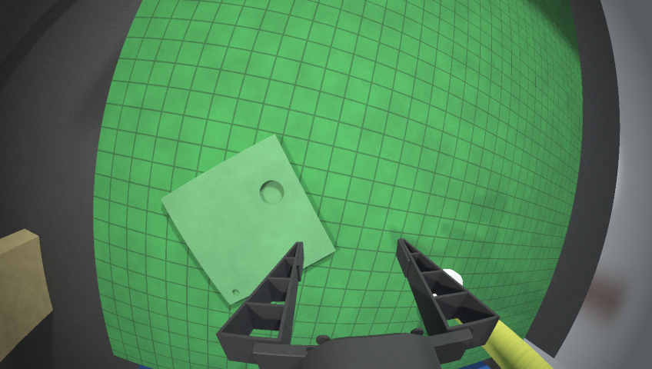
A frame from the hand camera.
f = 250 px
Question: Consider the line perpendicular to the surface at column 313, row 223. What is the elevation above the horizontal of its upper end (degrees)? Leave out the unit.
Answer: 90

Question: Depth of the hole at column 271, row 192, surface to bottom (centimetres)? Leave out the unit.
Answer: 0.7

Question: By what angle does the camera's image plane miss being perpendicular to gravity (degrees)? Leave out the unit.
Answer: 15

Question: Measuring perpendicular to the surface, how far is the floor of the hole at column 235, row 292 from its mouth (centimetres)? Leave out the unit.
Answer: 0.4

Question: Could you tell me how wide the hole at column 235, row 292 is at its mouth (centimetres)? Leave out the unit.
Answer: 1.1

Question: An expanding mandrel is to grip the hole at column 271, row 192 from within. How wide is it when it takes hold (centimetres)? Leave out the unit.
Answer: 3.2

